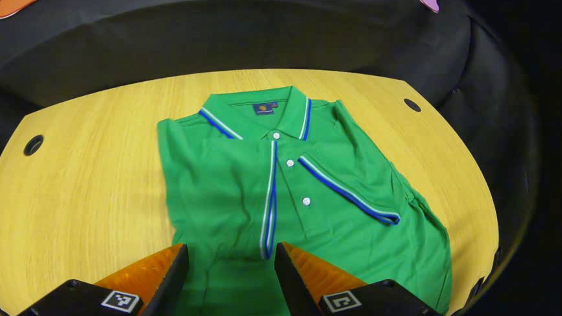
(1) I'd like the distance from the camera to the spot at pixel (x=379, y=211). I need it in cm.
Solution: 20.3 centimetres
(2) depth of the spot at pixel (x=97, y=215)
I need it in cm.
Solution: 15.4 centimetres
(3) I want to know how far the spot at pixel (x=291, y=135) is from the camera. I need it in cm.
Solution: 26.2 centimetres
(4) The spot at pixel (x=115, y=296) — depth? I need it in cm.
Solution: 4.5 centimetres
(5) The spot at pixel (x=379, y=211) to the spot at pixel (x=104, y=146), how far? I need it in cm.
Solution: 36.2 centimetres
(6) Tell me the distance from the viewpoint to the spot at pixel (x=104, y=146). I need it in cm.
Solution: 20.9 centimetres
